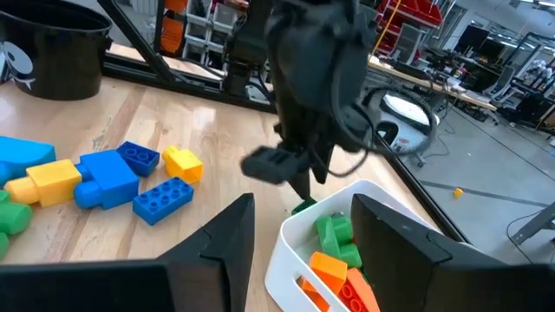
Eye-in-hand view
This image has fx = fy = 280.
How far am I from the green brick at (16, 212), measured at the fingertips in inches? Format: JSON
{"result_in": 11.2}
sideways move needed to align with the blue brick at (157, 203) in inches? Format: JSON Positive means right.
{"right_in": -5.8}
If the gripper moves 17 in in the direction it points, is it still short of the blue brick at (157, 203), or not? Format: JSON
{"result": false}
